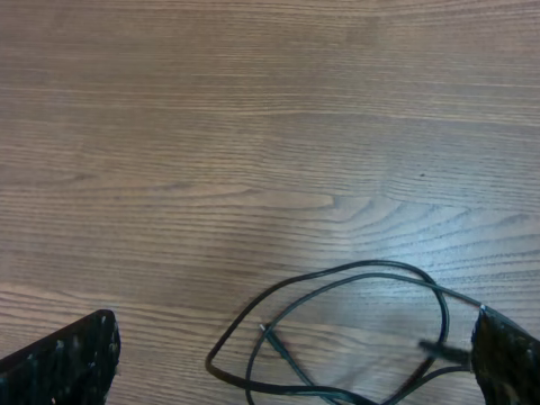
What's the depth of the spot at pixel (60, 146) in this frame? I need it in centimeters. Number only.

41.8

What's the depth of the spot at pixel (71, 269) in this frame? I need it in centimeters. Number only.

38.3

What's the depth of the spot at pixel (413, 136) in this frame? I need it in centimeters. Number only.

36.1

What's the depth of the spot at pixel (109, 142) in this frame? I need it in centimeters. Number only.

41.0

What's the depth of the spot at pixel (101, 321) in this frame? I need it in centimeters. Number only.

9.1

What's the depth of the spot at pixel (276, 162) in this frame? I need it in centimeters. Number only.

37.6

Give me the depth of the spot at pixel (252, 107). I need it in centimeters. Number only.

39.4

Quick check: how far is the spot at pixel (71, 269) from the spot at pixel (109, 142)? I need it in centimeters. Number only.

13.8

